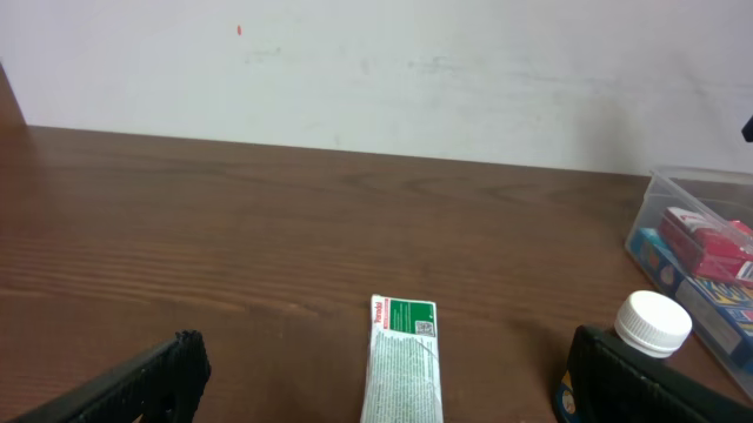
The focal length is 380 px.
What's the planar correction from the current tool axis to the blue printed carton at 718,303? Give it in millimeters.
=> It's 277mm right and 132mm down in the gripper's frame.
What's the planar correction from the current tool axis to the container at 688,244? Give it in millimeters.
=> The alignment correction needed for the container at 688,244 in the gripper's own frame is 284mm right and 108mm down.
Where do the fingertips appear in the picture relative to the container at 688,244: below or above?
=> The fingertips appear below the container at 688,244 in the picture.
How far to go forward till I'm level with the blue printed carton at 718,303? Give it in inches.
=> The blue printed carton at 718,303: 6.9in.
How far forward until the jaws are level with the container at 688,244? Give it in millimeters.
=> 230mm ahead.
